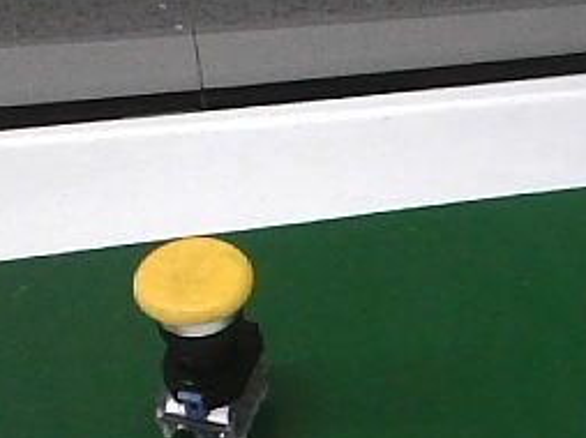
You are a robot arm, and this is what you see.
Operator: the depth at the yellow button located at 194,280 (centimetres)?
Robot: The depth is 35.8 centimetres.
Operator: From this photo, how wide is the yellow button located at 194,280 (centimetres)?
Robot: Just about 3.7 centimetres.
